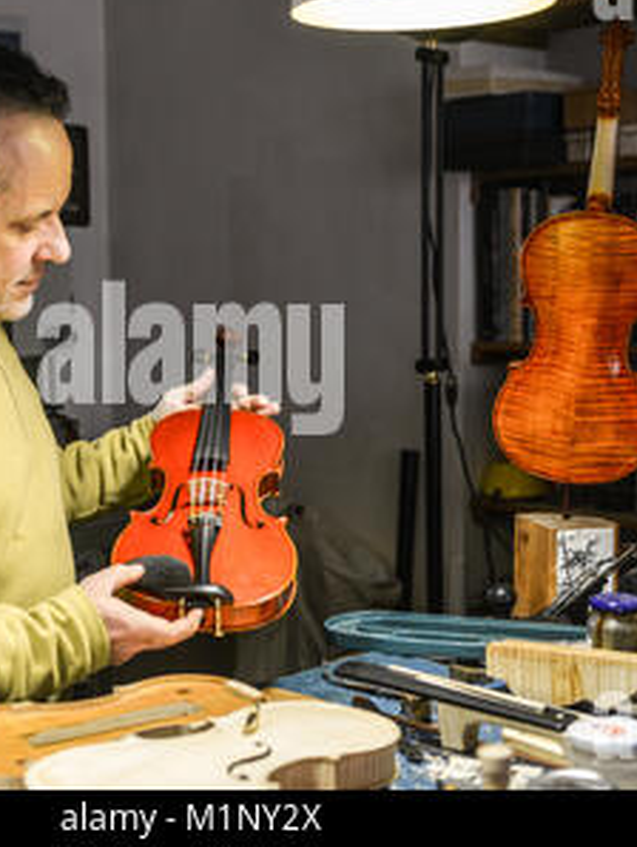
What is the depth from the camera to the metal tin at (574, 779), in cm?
107.9
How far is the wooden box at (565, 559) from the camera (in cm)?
188.2
